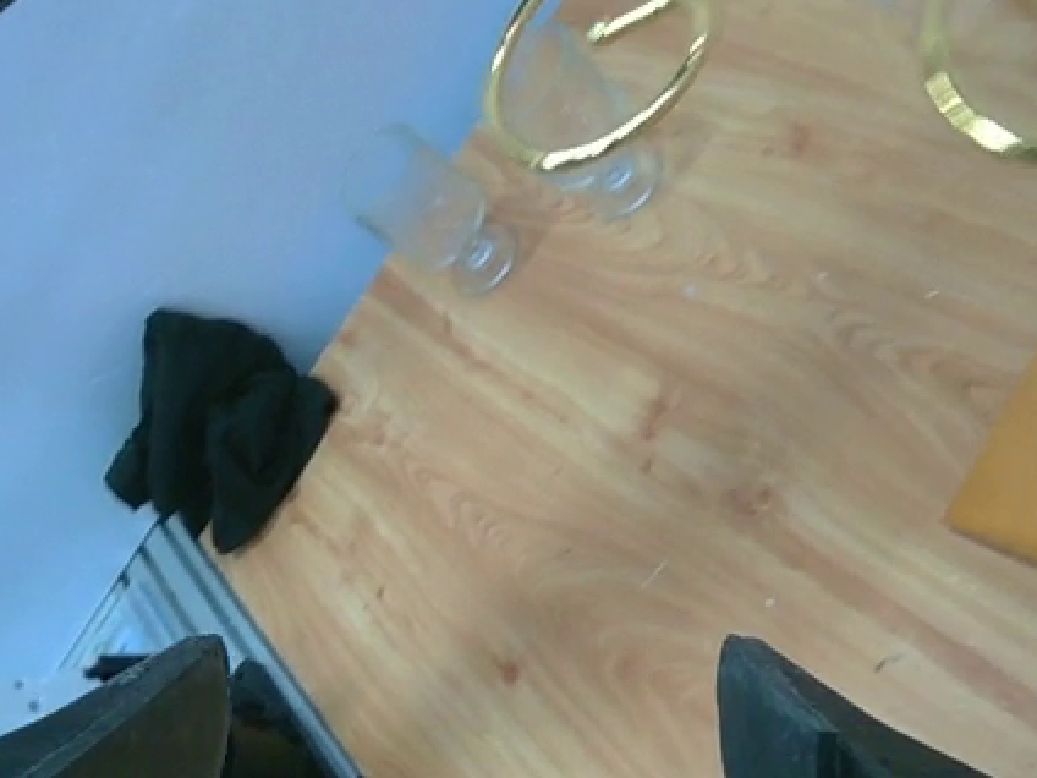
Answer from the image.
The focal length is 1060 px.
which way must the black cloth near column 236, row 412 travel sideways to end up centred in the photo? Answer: right
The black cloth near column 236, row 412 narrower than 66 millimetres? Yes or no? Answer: no
